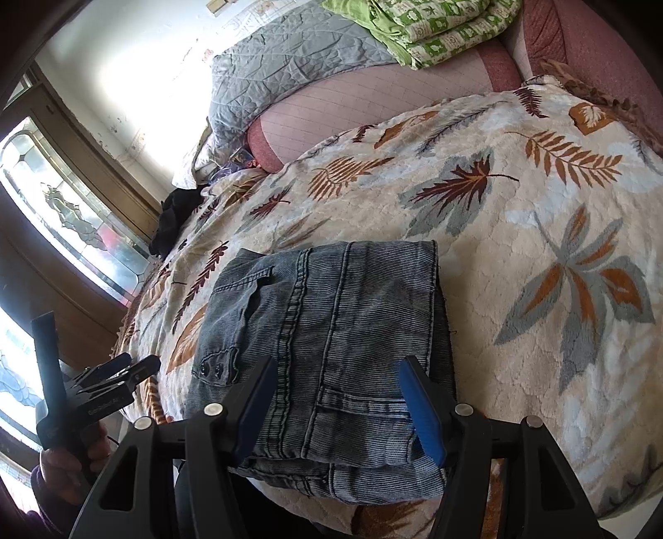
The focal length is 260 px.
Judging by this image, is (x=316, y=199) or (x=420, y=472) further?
(x=316, y=199)

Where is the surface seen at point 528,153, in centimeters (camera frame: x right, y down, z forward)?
(24.3, -17.6, 21.6)

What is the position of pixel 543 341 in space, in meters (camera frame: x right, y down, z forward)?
(0.137, 0.032, 0.124)

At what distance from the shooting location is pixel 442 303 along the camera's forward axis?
0.179 m

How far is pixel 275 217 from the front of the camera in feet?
1.424

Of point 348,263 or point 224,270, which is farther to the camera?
point 224,270

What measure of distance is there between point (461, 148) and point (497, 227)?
0.173 metres

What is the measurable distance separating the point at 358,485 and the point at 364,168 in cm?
40.8

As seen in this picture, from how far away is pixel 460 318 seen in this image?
0.174 m

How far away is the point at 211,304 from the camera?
0.849 feet

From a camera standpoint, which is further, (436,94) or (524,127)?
(436,94)

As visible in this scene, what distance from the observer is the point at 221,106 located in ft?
1.798

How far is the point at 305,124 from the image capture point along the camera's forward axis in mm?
571

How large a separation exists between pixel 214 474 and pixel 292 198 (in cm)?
47.2

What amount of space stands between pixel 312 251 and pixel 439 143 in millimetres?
285

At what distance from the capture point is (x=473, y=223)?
0.702ft

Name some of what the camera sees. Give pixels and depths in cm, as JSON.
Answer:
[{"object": "grey-blue denim pants", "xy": [331, 311], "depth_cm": 17.8}, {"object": "leaf-print blanket", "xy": [517, 257], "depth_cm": 16.9}]

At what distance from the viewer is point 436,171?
287mm
